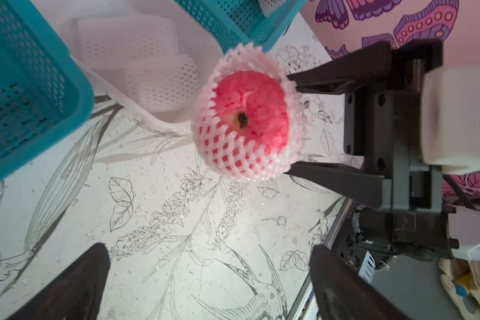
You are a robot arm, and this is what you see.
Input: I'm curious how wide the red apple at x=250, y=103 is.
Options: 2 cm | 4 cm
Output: 4 cm
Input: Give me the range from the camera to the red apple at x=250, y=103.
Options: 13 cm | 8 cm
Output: 13 cm
